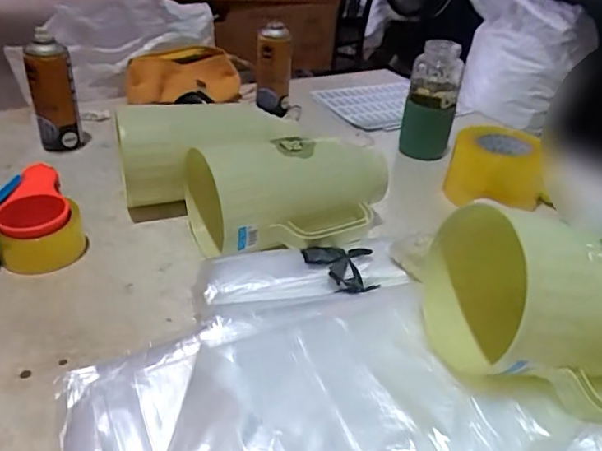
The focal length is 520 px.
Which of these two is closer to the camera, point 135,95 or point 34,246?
point 34,246

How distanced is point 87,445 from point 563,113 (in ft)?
5.248

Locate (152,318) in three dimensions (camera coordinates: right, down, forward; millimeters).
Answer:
(-157, 99, 552)

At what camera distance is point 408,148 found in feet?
2.990

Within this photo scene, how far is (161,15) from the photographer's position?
109.1 cm

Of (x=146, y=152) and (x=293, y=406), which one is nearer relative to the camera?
(x=293, y=406)

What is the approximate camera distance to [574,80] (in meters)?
1.524

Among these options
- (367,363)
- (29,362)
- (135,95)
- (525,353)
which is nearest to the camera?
(525,353)

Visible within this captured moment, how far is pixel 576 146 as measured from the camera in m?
1.576

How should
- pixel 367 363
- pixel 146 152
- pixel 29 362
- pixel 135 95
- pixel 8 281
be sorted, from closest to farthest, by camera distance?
pixel 367 363
pixel 29 362
pixel 8 281
pixel 146 152
pixel 135 95

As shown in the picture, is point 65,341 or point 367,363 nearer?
point 367,363

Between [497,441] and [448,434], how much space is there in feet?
0.122

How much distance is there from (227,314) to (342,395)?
4.87 inches

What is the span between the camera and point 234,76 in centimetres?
104.5

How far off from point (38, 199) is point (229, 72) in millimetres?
511

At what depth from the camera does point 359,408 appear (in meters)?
0.402

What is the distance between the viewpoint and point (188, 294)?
57.2cm

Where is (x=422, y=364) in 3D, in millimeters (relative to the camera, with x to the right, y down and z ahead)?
(103, 118, 442)

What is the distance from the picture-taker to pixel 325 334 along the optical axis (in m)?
0.460

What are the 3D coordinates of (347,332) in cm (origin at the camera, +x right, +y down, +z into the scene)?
(4.2, 9.6, 46.7)

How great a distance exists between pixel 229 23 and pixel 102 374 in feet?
6.072

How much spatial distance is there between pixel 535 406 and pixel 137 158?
1.730 ft

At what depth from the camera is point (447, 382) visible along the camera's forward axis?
1.397 feet
